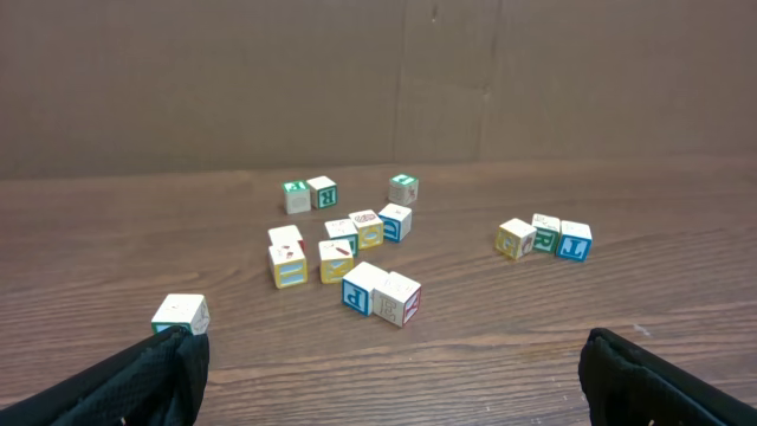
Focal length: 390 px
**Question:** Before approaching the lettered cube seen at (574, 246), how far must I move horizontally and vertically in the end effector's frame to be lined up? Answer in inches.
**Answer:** 8.3 in to the right and 5.6 in down

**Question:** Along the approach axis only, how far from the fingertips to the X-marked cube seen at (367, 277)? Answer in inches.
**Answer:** 8.2 in

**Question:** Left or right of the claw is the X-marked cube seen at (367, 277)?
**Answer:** left

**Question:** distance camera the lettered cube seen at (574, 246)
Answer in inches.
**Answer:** 16.4 in

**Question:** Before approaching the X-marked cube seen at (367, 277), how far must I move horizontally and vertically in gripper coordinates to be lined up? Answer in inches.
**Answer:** 0.4 in to the left and 5.0 in down

